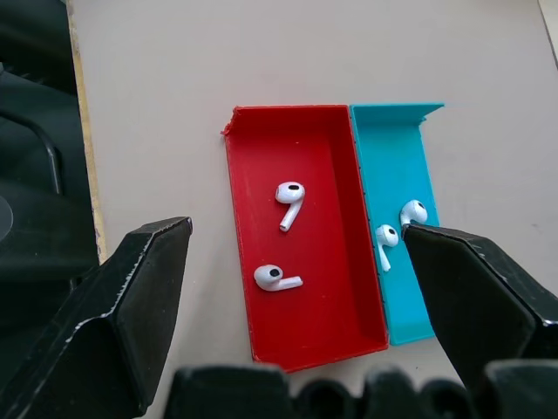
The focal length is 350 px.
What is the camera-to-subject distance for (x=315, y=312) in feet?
0.68

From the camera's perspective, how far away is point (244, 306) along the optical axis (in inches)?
7.99

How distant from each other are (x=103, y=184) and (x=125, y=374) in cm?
15.8

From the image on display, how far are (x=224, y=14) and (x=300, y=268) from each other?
7.07 inches

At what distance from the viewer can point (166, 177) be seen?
20.6cm

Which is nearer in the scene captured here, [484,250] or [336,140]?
[484,250]

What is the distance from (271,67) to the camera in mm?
236

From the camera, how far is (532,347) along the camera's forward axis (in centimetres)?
5.9

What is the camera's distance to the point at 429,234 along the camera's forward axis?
8.9 cm

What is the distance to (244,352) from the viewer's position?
198mm

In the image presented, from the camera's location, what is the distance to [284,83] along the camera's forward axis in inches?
9.31

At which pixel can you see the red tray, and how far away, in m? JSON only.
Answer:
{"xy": [262, 140], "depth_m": 0.220}

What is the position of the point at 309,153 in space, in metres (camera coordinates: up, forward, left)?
(0.037, 0.227, -0.023)

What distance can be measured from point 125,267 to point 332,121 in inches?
7.03

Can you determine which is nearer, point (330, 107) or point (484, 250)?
point (484, 250)

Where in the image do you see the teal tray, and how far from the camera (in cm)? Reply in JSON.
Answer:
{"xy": [418, 122], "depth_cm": 24.8}

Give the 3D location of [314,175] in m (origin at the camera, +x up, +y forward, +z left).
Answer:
(0.022, 0.225, -0.025)

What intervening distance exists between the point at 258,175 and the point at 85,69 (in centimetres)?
12.3

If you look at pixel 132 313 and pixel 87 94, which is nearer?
pixel 132 313
